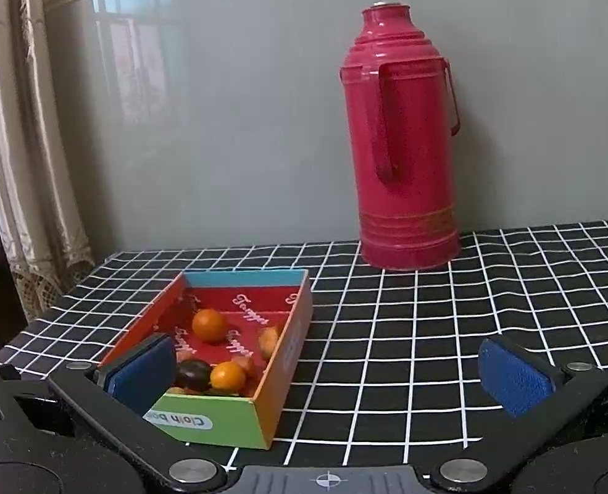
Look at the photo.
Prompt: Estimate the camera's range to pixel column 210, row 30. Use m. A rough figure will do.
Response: 0.71

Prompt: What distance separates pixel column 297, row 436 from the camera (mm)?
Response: 365

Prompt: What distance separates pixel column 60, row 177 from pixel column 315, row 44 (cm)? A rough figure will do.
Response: 53

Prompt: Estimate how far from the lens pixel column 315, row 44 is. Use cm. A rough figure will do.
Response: 68

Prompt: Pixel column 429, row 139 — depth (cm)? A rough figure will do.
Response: 57

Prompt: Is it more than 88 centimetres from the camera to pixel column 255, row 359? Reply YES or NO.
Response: NO

